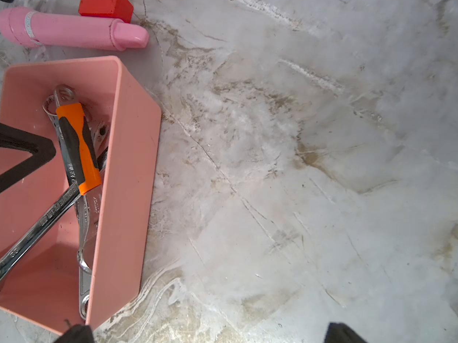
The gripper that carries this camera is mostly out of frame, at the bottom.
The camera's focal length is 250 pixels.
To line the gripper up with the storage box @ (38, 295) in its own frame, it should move 19.1 cm left and 12.5 cm down.
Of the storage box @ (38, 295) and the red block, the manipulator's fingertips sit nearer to the storage box.
